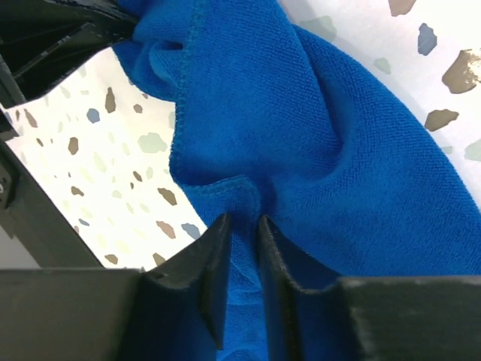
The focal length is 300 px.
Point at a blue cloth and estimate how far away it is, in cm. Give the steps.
Location: (289, 134)
Edge pixels: (179, 184), (406, 108)
Size in pixels = sqrt((406 - 179)^2 + (184 - 108)^2) = 239 px
Real size ≈ 10.7 cm
Depth = focal length * real size / size in pixels = 300 * 10.7 / 239 = 13.4 cm
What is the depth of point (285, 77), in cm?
12.5
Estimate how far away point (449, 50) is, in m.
0.12
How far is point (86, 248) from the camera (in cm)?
30.8
